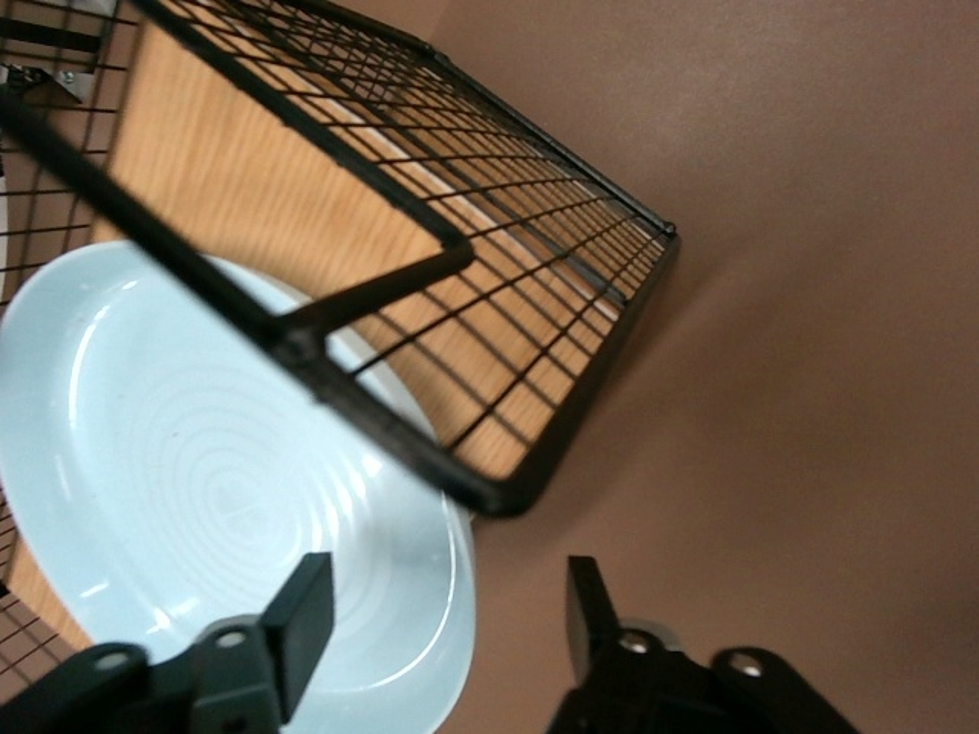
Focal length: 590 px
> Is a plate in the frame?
yes
